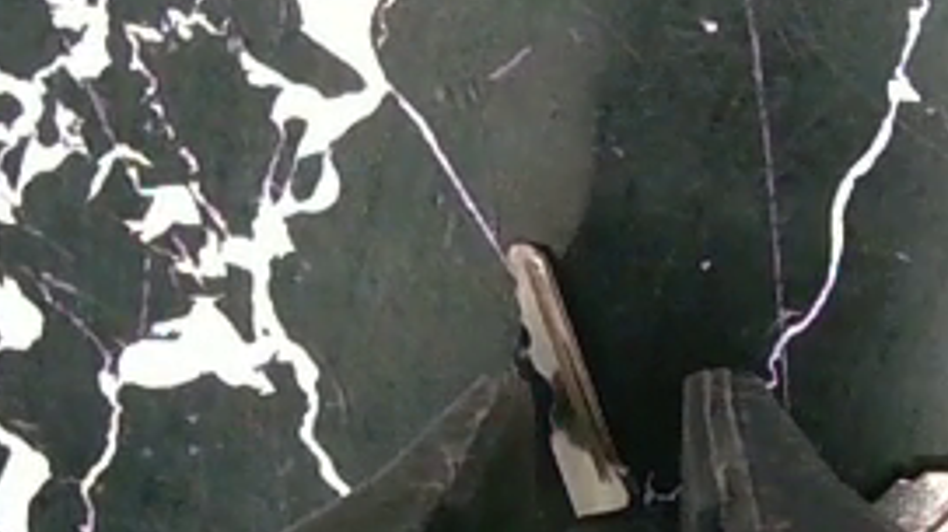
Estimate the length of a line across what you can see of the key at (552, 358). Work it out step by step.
Physical span ≈ 3.2 cm
Edge pixels: (512, 245), (608, 512)
Span in pixels = √((608 − 512)² + (512 − 245)²) = 284 px
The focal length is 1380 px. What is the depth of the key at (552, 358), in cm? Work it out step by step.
Distance = focal length × physical span / span in pixels = 1380 × 3.2 / 284 = 15.5 cm
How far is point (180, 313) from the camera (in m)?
0.160
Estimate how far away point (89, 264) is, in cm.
16.0
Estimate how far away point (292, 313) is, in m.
0.158
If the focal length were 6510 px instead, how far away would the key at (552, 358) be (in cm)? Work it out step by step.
Distance = focal length × physical span / span in pixels = 6510 × 3.2 / 284 = 73.4 cm
